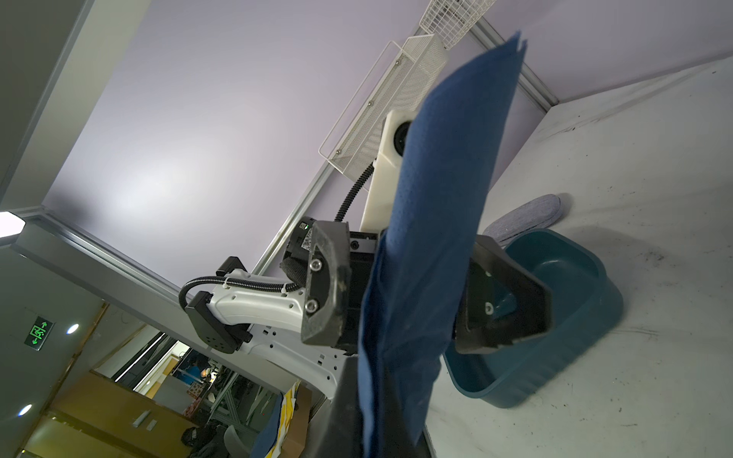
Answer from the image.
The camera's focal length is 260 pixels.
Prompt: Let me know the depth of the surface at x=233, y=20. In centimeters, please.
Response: approx. 60.6 centimeters

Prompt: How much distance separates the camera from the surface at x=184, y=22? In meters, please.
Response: approx. 0.598 meters

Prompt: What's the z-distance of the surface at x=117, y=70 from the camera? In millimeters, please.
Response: approx. 607 millimeters

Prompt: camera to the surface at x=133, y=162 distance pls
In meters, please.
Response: approx. 0.653 meters

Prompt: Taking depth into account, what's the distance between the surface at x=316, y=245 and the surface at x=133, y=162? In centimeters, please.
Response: approx. 77.0 centimeters

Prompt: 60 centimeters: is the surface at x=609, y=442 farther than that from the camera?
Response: nope

